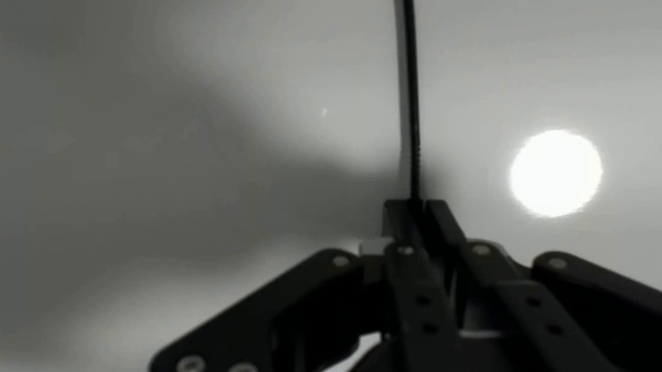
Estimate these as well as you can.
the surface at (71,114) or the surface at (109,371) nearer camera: surface at (71,114)
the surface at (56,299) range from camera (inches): 7.4
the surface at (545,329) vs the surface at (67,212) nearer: surface at (545,329)
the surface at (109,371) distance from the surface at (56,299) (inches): 1.5
